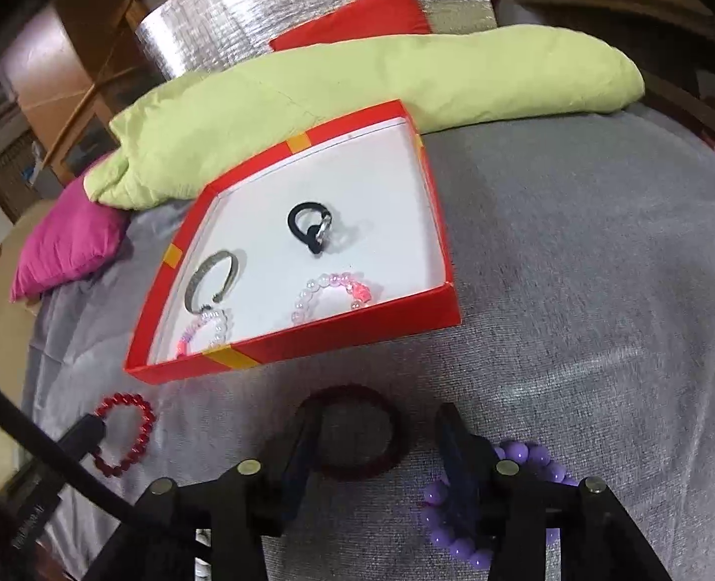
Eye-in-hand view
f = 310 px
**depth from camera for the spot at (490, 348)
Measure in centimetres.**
13.0 cm

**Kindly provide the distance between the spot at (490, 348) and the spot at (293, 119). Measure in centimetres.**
32.0 cm

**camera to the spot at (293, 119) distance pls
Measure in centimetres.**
31.2 cm

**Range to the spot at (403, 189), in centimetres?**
21.8 cm

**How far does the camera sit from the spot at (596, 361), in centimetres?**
10.5 cm

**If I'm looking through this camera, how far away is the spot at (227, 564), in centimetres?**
3.9 cm

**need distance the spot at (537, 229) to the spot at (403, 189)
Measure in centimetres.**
9.9 cm

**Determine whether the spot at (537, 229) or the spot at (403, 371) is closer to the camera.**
the spot at (403, 371)

